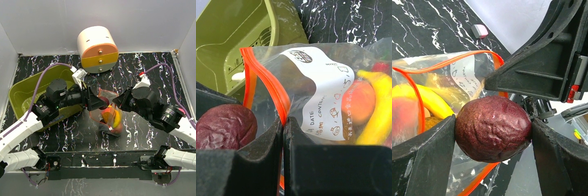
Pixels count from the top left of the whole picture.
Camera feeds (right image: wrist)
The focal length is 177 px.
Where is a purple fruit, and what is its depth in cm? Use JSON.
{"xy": [493, 126], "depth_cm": 12.1}
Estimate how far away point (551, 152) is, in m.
0.092
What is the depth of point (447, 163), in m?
0.122
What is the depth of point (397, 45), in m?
0.413
